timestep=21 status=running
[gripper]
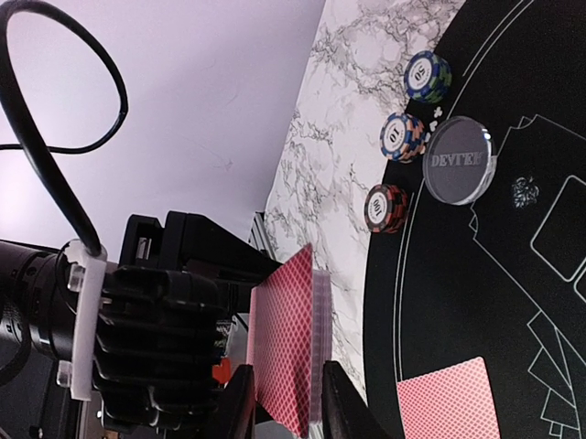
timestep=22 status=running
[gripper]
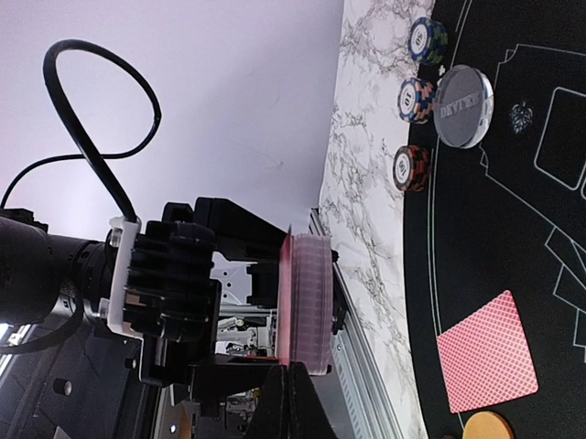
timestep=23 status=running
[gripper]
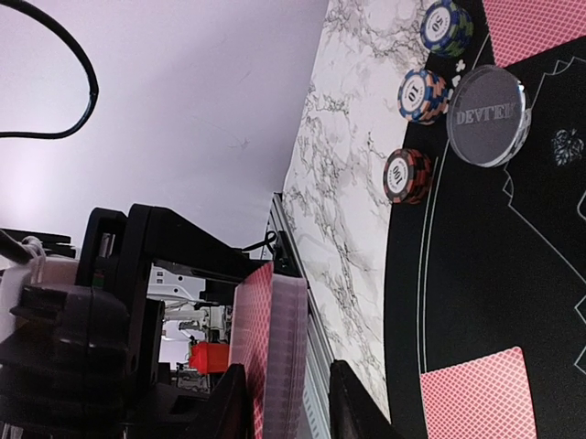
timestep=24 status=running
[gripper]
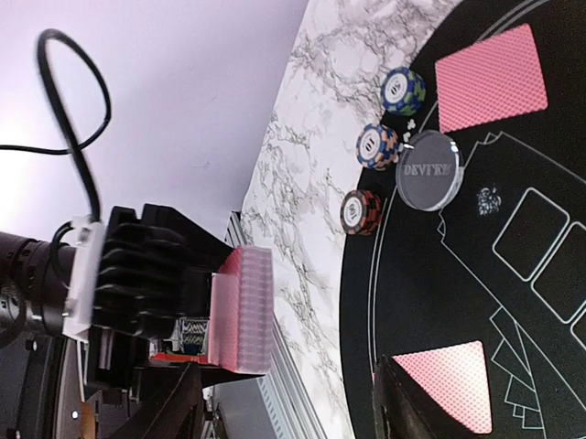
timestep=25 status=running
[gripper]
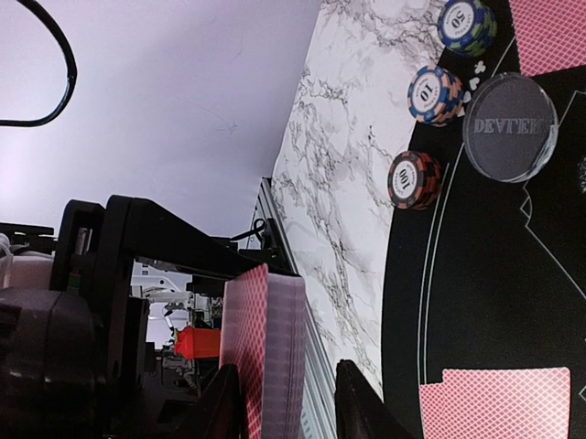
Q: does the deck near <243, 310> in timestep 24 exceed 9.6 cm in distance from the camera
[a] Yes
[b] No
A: [a]
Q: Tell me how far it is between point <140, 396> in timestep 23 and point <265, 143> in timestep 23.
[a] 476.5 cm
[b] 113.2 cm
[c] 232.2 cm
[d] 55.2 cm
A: [d]
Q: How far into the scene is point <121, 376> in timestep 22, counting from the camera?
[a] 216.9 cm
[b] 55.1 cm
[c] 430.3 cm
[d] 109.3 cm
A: [c]
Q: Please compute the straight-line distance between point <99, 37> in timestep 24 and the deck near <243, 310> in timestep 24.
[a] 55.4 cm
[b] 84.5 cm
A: [a]
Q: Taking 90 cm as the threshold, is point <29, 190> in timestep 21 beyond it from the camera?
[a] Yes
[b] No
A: [b]
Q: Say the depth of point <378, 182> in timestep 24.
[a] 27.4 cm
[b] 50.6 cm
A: [a]
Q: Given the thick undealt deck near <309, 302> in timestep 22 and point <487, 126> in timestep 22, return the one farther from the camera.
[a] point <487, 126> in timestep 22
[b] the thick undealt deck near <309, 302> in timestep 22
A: [a]
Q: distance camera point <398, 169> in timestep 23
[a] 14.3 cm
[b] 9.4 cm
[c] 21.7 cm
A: [c]
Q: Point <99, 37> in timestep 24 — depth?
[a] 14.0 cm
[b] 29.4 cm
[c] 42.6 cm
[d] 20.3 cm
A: [c]
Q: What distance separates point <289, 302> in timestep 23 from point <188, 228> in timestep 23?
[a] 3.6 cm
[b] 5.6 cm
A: [b]
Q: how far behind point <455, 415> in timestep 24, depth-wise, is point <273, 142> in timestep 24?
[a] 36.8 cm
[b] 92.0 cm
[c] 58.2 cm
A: [a]
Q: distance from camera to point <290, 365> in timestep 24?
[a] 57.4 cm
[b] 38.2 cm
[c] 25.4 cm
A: [b]
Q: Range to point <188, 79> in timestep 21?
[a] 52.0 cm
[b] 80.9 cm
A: [a]
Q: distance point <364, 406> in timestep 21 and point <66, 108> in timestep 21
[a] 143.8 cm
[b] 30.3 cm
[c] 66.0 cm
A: [c]
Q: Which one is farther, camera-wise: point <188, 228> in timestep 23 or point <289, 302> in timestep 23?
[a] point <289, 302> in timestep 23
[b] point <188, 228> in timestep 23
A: [b]
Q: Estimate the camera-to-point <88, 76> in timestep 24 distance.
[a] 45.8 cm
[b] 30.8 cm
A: [a]
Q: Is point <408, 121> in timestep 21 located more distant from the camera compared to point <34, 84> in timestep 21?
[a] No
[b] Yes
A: [a]
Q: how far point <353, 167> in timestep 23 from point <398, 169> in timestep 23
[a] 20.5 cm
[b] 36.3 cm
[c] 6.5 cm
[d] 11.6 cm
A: [d]
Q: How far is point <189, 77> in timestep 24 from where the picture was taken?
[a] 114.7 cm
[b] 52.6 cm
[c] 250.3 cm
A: [b]
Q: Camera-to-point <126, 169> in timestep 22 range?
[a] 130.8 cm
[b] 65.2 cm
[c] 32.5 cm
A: [b]
